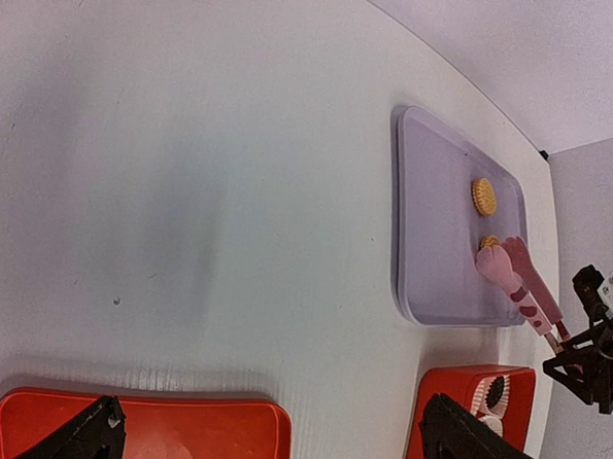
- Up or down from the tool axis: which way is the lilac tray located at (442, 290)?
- down
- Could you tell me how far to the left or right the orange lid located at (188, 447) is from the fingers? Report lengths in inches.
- left 2.1 in
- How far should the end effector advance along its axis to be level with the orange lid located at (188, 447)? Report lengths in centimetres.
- 5.4 cm
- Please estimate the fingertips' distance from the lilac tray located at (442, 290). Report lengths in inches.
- 11.2 in
